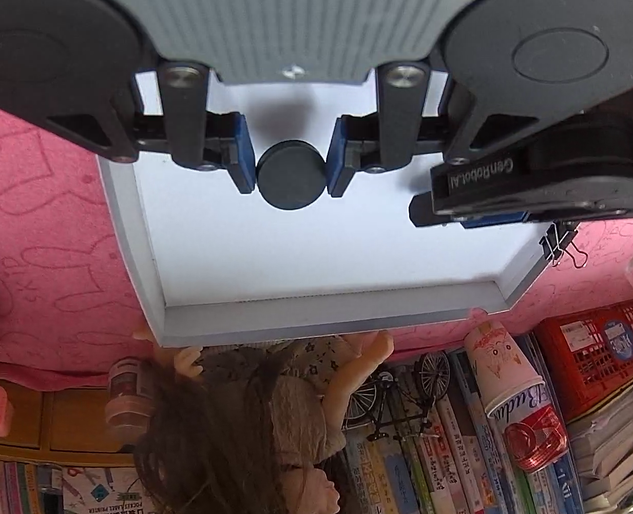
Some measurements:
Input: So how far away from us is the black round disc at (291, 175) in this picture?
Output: approximately 0.142m
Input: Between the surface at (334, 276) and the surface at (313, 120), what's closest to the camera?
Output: the surface at (313, 120)
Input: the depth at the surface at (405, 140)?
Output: approximately 0.082m
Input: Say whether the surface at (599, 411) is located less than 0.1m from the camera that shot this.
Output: no
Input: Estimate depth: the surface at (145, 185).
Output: approximately 0.187m
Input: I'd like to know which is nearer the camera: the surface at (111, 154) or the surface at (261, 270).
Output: the surface at (111, 154)
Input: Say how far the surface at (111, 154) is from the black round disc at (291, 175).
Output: approximately 0.072m
